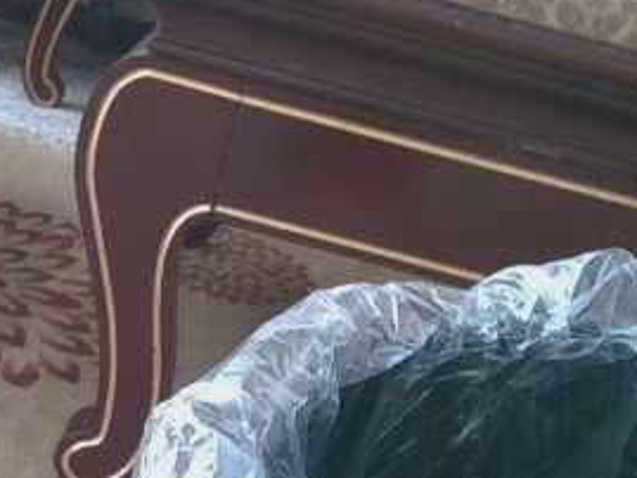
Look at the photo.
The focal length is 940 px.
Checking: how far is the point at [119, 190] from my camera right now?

752 millimetres, roughly.

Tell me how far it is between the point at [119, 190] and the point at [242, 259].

roughly 745 millimetres

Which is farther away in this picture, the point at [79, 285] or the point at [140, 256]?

The point at [79, 285], I'd say.

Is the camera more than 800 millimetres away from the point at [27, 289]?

Yes

